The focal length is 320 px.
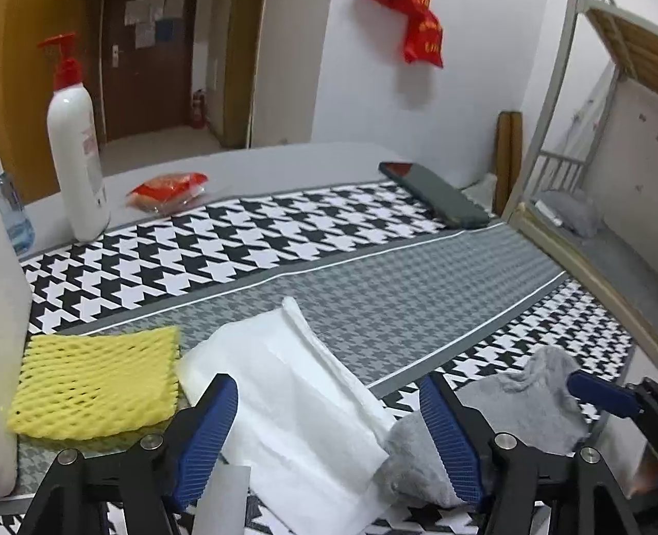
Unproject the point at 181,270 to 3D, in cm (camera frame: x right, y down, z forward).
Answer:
(-11.0, 0.1, 22.0)

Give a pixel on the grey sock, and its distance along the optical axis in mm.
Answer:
[505,408], 153 mm

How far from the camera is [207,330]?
7.12 inches

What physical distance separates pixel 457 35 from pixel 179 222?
1.64m

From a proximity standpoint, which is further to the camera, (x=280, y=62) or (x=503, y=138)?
(x=503, y=138)

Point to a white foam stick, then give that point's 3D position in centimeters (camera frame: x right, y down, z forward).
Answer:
(219, 517), at (-4.5, 10.0, 9.3)

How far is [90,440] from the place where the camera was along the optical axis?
0.361 feet

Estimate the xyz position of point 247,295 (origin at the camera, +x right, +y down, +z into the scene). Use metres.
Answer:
(-0.055, 0.018, 0.209)

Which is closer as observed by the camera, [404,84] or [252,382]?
[252,382]

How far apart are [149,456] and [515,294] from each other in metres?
0.29

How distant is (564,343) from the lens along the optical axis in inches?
8.27

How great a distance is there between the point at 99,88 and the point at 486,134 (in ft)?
11.54

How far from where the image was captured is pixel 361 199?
1.125ft

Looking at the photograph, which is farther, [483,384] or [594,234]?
[594,234]

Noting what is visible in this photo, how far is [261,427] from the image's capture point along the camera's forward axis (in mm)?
132

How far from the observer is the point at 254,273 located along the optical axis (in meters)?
0.23

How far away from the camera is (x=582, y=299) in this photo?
26.7 centimetres

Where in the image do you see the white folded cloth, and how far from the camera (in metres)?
(288, 399), 0.142 metres

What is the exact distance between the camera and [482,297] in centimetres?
24.1

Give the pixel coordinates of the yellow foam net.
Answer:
(93, 383)

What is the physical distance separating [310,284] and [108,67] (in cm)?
367.7

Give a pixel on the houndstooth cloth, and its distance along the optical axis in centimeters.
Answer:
[273,223], 28.0 centimeters
